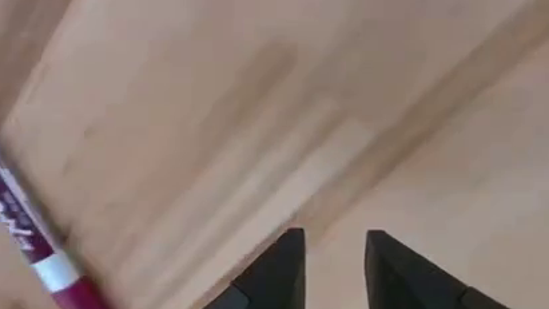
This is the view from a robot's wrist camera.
For this photo, is the point at 190,289 or the point at 246,135 closer to the camera?

The point at 246,135

The point at 526,224 is further than the point at 392,252 by how much?

Approximately 3.0 cm

Is the point at 287,273 more than 10 cm from where the picture was taken?

No

How long would a straight line from the point at 190,289 to the point at 277,146 be?

Approximately 6.8 cm

